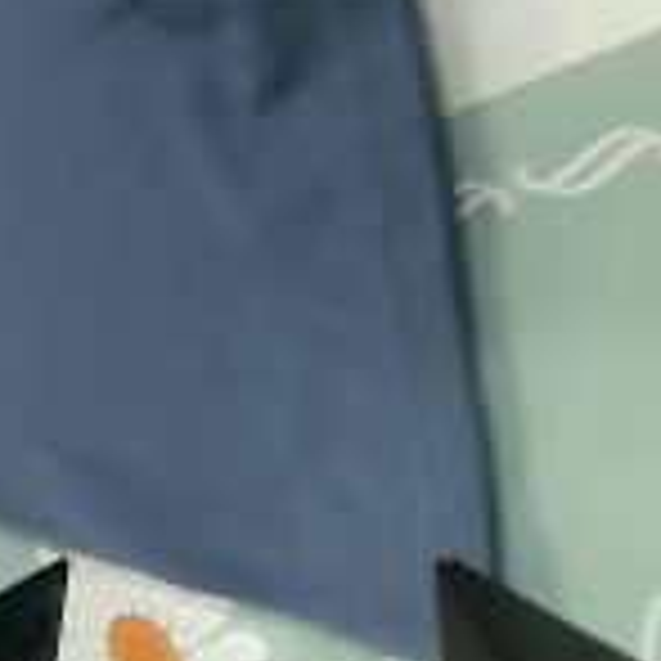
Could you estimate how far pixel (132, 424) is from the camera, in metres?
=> 0.322 metres.
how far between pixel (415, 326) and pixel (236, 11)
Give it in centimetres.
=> 8.9 centimetres.
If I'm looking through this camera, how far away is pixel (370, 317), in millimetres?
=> 254 millimetres.
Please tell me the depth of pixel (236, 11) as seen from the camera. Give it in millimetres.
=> 257 millimetres.
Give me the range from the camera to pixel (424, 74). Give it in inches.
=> 9.1 inches.
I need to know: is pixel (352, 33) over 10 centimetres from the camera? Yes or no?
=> Yes.
